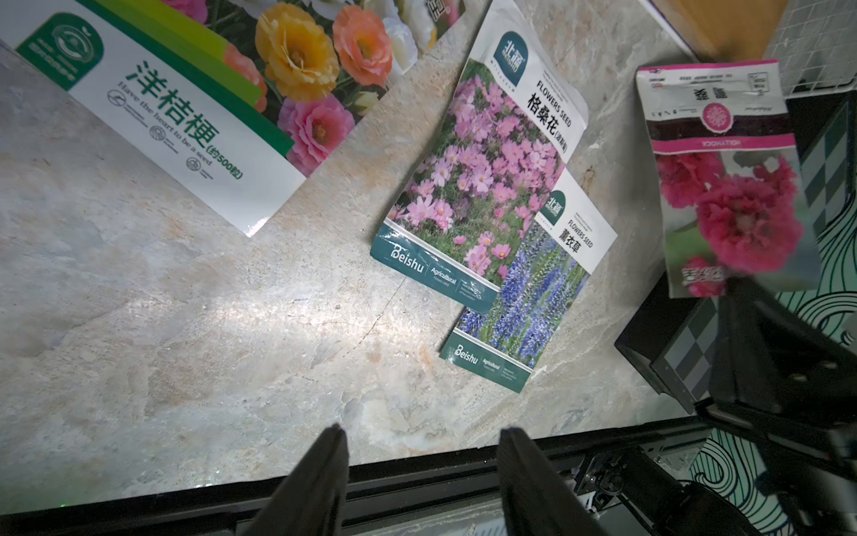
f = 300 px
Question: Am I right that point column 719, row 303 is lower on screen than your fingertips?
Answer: No.

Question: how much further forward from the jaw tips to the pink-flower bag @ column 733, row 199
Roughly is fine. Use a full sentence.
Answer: The approach-axis offset between the TCP and the pink-flower bag @ column 733, row 199 is 165mm.

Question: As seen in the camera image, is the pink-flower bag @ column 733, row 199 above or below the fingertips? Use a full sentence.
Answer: The pink-flower bag @ column 733, row 199 appears above the fingertips in the camera image.

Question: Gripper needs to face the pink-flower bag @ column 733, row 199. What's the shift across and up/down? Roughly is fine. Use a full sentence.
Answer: To center the pink-flower bag @ column 733, row 199 on the tool axis, the gripper moves 237mm right and 31mm up.

